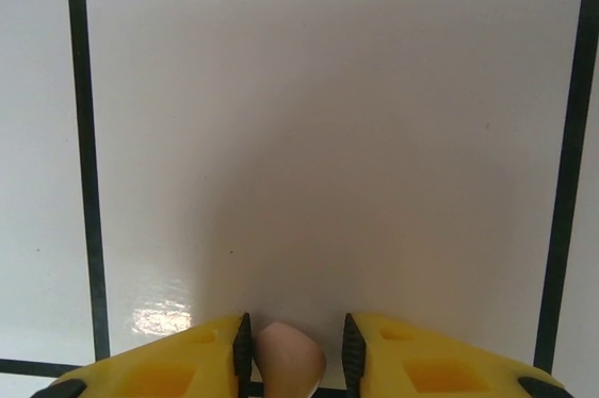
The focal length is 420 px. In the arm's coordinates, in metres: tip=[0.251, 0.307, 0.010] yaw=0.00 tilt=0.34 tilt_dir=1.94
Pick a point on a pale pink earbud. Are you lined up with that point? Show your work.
Pale pink earbud: pixel (285, 374)
Going straight down, the gripper lands at: (298, 336)
Error right in the image ≈ -0.002 m
Error up in the image ≈ -0.007 m
Image right, in the arm's axes = (cos(yaw), sin(yaw)) = (cos(0.00), sin(0.00)) = (1.000, 0.000)
Image up, in the arm's axes = (-sin(yaw), cos(yaw)) = (0.000, 1.000)
Move = error right · image right + error up · image up = -0.002 · (1.000, 0.000) + (-0.007) · (0.000, 1.000) = (-0.002, -0.007) m
Target = tip + move = (0.251, 0.307) + (-0.002, -0.007) = (0.249, 0.300) m
Length of the move = √((-0.002)² + (-0.007)²) = 0.007 m
Lined up (within 0.02 m)? 0.007 < 0.02, so yes
